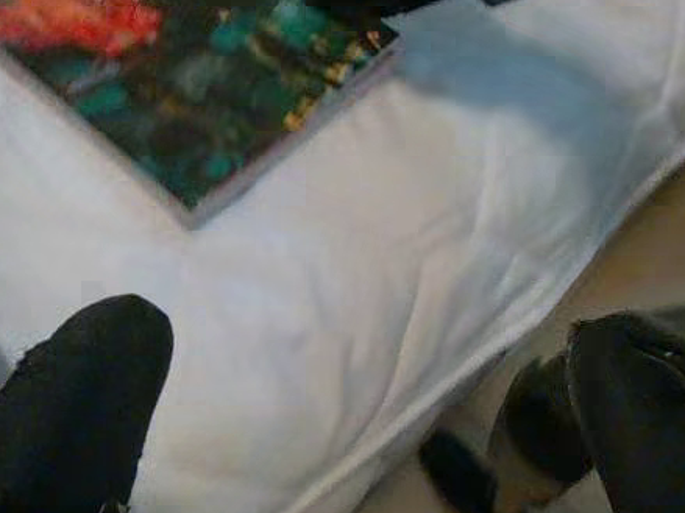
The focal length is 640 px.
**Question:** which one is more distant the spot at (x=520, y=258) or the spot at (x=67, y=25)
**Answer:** spot at (x=520, y=258)

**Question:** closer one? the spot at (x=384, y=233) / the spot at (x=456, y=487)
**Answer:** spot at (x=384, y=233)

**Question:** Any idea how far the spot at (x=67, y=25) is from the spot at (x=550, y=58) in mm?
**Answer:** 271

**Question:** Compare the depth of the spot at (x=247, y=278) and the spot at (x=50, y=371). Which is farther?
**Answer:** spot at (x=247, y=278)

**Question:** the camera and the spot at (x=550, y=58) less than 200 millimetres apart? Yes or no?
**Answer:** no

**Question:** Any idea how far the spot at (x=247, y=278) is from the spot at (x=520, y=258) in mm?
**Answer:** 163

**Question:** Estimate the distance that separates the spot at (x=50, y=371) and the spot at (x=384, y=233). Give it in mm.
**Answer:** 251

